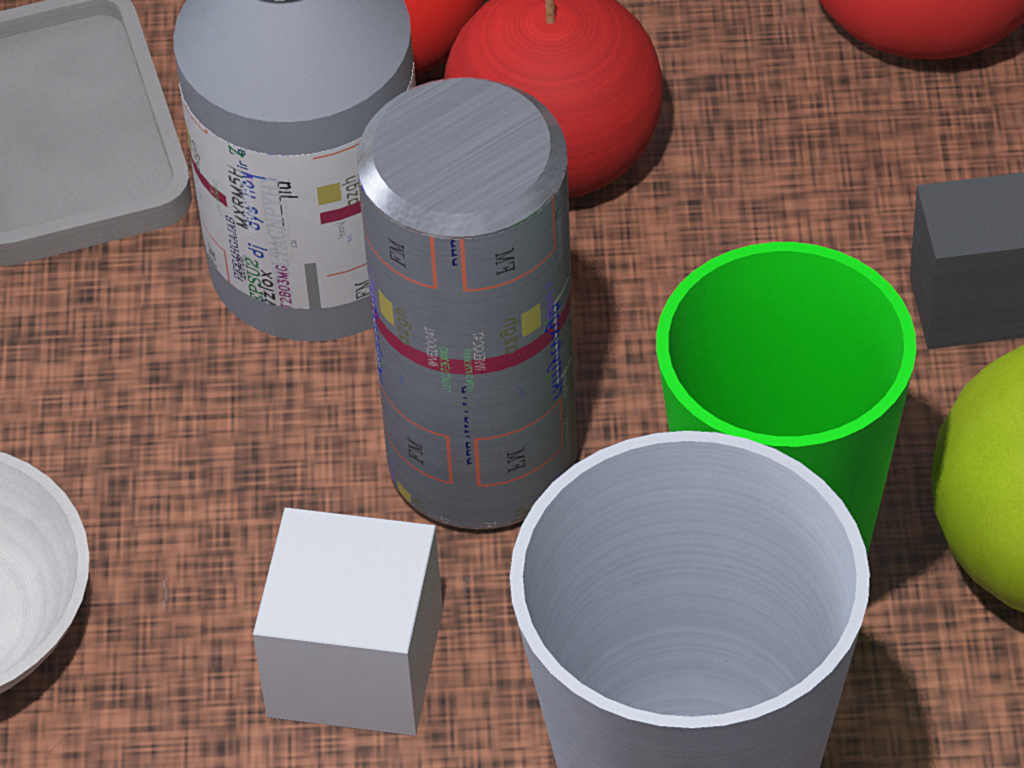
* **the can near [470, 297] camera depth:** 94 centimetres.
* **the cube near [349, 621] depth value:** 96 centimetres.
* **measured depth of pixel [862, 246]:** 108 centimetres.
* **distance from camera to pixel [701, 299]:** 94 centimetres.
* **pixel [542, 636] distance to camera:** 90 centimetres.
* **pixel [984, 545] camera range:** 96 centimetres.
